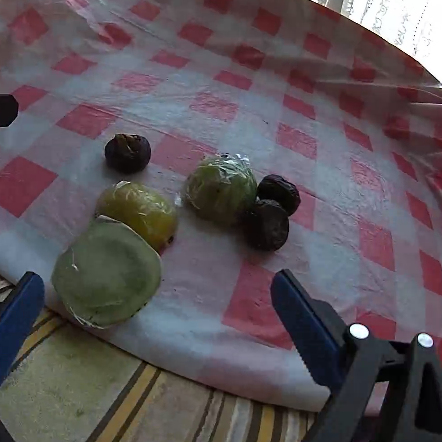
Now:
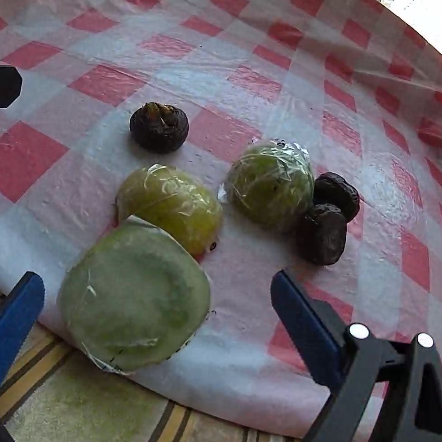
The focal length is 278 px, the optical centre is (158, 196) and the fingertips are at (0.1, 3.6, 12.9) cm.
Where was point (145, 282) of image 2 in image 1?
[112, 260]
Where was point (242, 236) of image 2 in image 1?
[196, 231]
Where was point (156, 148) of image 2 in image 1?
[125, 169]
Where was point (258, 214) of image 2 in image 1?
[208, 213]
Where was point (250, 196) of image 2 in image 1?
[199, 199]
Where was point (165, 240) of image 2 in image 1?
[125, 230]
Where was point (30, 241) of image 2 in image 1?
[31, 244]
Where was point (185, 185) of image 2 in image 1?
[144, 194]
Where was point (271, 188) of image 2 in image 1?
[214, 191]
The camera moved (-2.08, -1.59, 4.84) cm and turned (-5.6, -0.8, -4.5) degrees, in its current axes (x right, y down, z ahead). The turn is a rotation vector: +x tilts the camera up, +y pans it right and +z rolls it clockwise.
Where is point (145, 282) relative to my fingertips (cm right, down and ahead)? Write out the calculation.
In image 1: (112, 260)
Lens distortion: small
With the camera's turn undone = (112, 260) rotated by (5.6, 0.8, 4.5) degrees = (113, 228)
Shift in y = 228 - 282 = -54 px
Pixels from centre = 228 - 196 = 32 px
Depth = (focal length * move down - pixels from centre * move ahead) / shift = (278 * (-1.59) - 32 * 4.84) / (-54) = (-442.02 - 154.88) / (-54) = -596.9 / (-54) = 11.1 cm
Right of the camera = (x - centre x) * depth / focal length = (145 - 158) * 11.1 / 278 = -0.5 cm
Down from the camera = (y - centre y) * depth / focal length = (282 - 196) * 11.1 / 278 = 3.4 cm
From the fingertips = (right, down, depth) - fingertips = (-0.5, 3.4, 11.1) - (0.1, 3.6, 12.9) = (-0.6, -0.2, -1.8) cm
Between the fingers? yes
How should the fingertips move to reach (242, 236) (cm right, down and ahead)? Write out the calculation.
In image 1: (196, 231)
Lens distortion: small
With the camera's turn undone = (196, 231) rotated by (5.6, 0.8, 4.5) degrees = (198, 207)
Shift in x = 198 - 242 = -44 px
Pixels from centre = 198 - 158 = 40 px
Depth = (focal length * move right - pixels from centre * move ahead) / shift = (278 * (-2.08) - 40 * 4.84) / (-44) = (-578.24 - 193.6) / (-44) = -771.84 / (-44) = 17.5 cm
Right of the camera: about 5.5 cm
Down from the camera: about 2.6 cm
From the fingertips = (right, down, depth) - fingertips = (5.5, 2.6, 17.5) - (0.1, 3.6, 12.9) = (5.4, -1.0, 4.6) cm
Between the fingers? no
